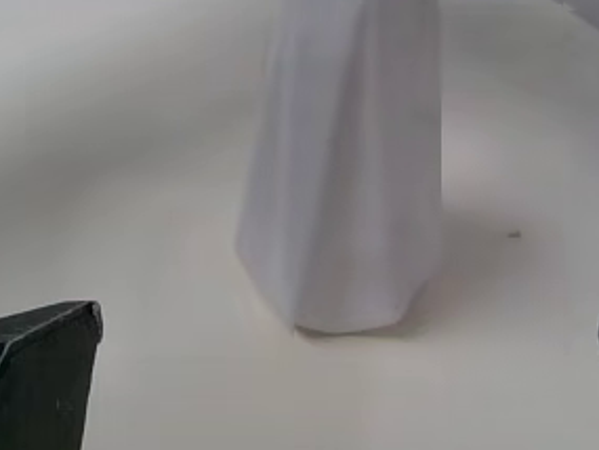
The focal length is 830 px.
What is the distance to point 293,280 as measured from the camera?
0.304 m

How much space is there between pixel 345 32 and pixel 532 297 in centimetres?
15.5

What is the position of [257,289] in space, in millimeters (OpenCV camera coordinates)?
(-17, 26, 335)

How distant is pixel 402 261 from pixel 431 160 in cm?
4.0

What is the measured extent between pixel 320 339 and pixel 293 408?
0.105 feet

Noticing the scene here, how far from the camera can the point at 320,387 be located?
1.006ft

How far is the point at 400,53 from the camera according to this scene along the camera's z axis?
245 millimetres

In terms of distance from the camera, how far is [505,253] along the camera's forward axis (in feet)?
1.158

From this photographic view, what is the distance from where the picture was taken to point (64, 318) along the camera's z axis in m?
0.090

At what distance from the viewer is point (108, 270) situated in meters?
0.338

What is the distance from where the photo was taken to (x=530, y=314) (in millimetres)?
333

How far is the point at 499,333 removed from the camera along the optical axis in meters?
0.326

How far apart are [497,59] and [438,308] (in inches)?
6.76

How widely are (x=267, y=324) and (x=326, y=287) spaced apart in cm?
3.6

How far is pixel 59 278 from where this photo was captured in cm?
33.5

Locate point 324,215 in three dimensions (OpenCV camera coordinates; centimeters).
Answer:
(0.8, -0.3, 27.9)

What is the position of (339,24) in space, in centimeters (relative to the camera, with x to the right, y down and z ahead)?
(1.1, -5.7, 23.6)
